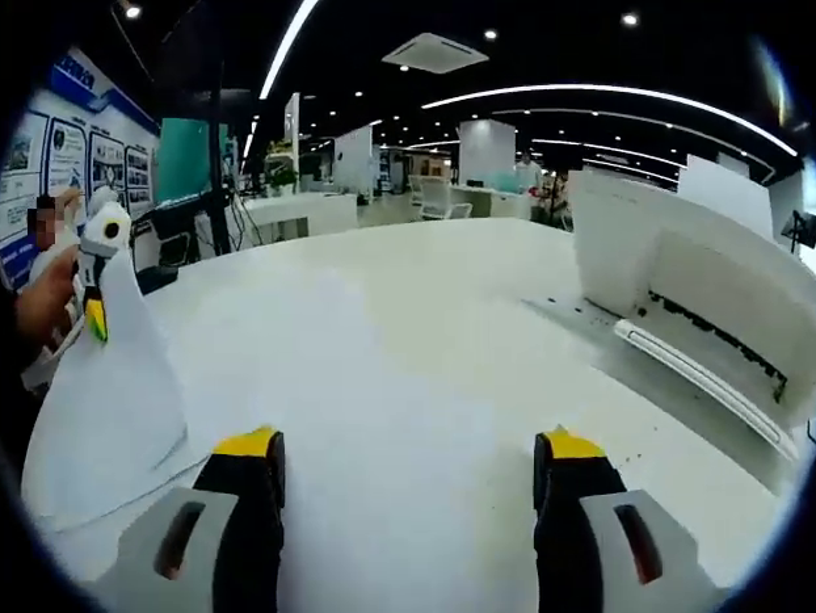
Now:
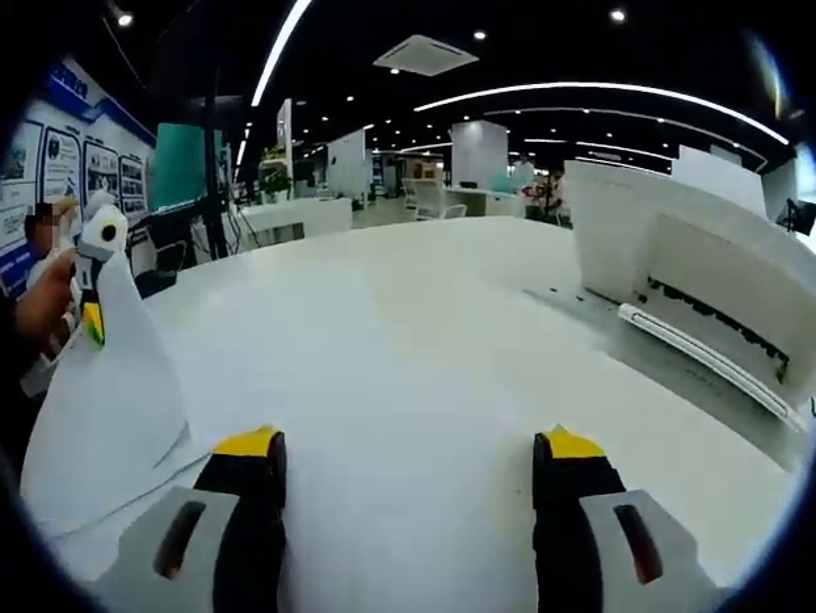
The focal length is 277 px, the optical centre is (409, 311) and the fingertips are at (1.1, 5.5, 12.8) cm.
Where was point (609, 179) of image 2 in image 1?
[615, 192]
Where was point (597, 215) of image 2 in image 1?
[602, 228]
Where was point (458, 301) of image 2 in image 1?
[456, 310]
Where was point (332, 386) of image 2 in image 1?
[327, 395]
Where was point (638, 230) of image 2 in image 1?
[641, 245]
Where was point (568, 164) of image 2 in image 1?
[575, 174]
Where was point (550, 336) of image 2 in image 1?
[545, 351]
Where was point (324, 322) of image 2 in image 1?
[322, 328]
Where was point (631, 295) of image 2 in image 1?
[631, 309]
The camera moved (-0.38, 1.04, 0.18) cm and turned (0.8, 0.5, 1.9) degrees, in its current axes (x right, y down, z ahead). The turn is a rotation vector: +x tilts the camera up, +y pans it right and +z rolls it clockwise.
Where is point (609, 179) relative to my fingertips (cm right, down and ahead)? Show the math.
Match in image 1: (615, 192)
Lens distortion: too large to triangulate
Estimated depth ≈ 17.7 cm
Right of the camera ≈ 17.8 cm
Down from the camera ≈ -11.8 cm
From the fingertips = (right, down, depth) - fingertips = (17.8, -11.8, 17.7) - (1.1, 5.5, 12.8) = (16.7, -17.3, 4.9) cm
Between the fingers? no
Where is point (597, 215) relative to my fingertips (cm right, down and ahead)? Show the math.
Match in image 1: (602, 228)
Lens distortion: too large to triangulate
Estimated depth ≈ 21.4 cm
Right of the camera ≈ 18.5 cm
Down from the camera ≈ -9.4 cm
From the fingertips = (right, down, depth) - fingertips = (18.5, -9.4, 21.4) - (1.1, 5.5, 12.8) = (17.4, -14.9, 8.6) cm
Between the fingers? no
